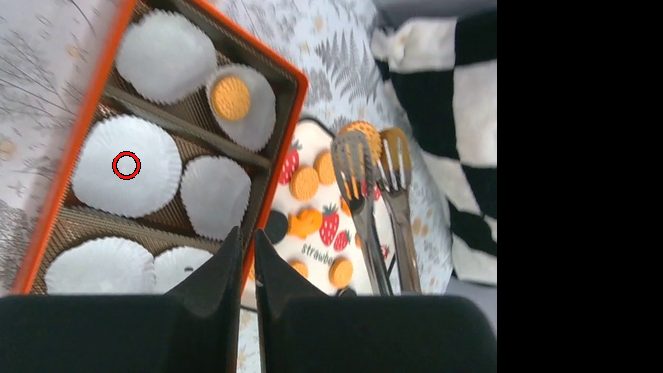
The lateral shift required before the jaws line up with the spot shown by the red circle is 120 mm left.
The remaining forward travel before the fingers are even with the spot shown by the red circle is 141 mm.
